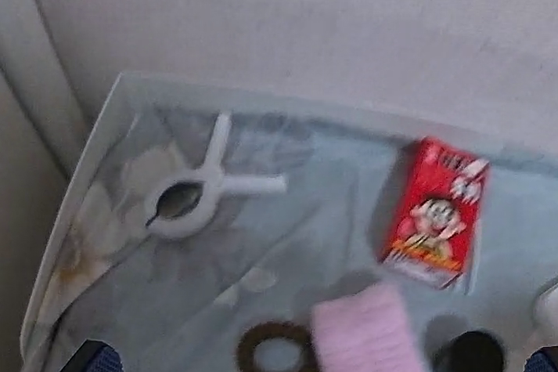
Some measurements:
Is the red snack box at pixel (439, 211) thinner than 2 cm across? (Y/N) N.
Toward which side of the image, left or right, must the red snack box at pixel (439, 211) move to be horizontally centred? Left.
